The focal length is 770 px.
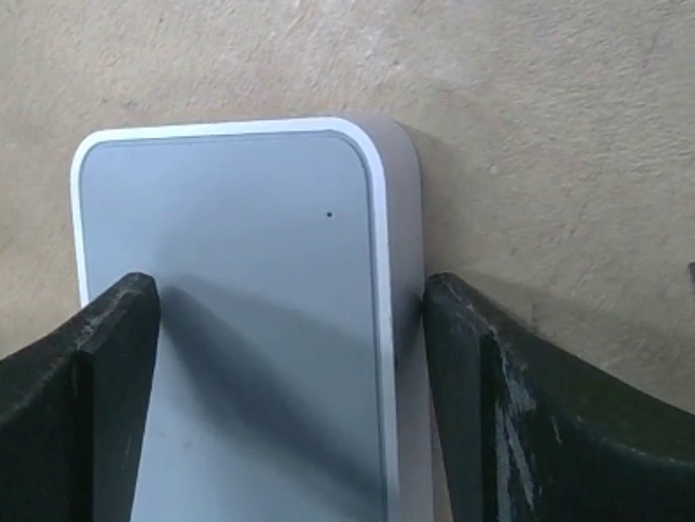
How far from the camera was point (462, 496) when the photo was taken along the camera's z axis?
0.120 metres

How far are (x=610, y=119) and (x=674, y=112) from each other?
1.0 cm

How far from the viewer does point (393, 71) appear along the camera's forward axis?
5.92 inches

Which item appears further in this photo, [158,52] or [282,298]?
[158,52]

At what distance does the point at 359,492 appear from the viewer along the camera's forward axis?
0.144 metres

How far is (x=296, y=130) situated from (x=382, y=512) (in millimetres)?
71

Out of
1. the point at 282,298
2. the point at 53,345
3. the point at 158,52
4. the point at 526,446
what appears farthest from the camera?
the point at 158,52

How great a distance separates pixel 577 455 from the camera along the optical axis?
7.3 cm

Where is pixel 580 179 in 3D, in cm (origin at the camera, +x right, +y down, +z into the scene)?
(4.2, -1.5, 14.2)

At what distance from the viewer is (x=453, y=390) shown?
0.414 ft

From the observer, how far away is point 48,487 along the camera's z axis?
0.277ft

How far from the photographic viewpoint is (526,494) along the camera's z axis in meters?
0.087

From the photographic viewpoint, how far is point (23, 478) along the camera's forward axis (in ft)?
0.254

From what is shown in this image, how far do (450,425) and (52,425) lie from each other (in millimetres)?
65

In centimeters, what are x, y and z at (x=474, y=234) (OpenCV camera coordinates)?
(2.4, -0.5, 15.1)

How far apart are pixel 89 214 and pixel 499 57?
89mm

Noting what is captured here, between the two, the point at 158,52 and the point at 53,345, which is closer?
the point at 53,345

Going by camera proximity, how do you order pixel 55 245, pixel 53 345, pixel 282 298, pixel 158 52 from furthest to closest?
pixel 55 245 → pixel 158 52 → pixel 282 298 → pixel 53 345

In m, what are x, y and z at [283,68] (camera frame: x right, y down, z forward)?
(-0.014, -0.041, 0.159)

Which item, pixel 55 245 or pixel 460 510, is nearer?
pixel 460 510

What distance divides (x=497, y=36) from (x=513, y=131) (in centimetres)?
1.8

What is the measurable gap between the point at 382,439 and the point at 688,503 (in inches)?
3.61

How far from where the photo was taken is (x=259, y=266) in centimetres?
14.4
